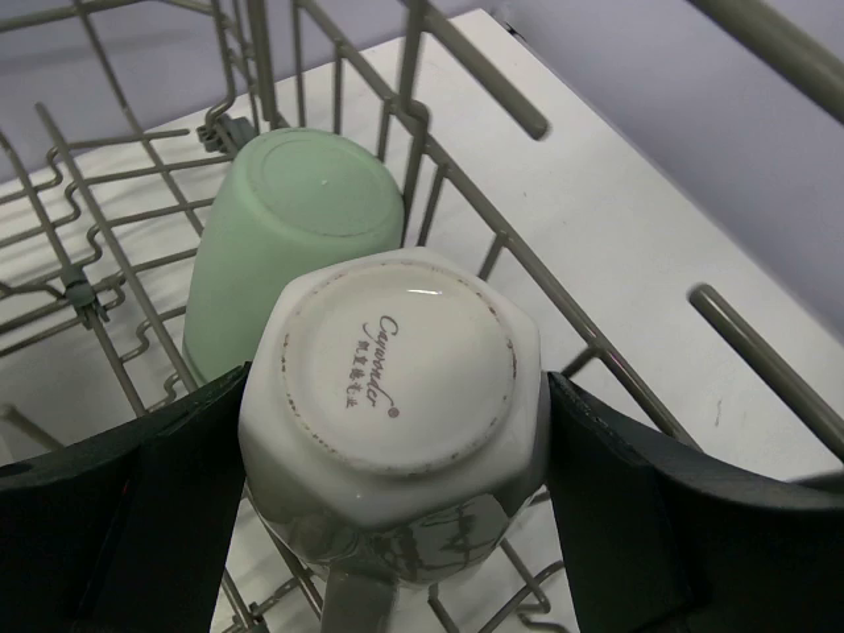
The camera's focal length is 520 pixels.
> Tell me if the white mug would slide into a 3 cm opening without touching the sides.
no
